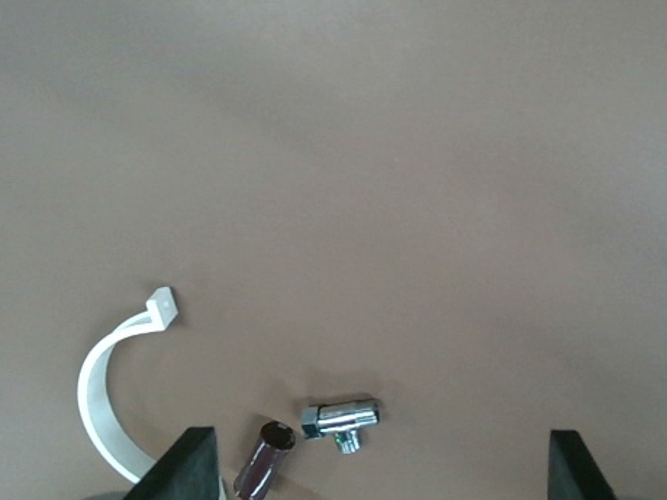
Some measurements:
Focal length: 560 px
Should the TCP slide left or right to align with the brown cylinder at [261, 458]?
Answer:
left
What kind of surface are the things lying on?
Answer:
They are lying on a plain, smooth, brownish-grey surface.
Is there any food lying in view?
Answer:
No, there is no food in view.
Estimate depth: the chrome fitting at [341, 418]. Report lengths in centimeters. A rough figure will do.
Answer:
43
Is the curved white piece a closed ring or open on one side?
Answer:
It is open on one side, curving like a letter C.
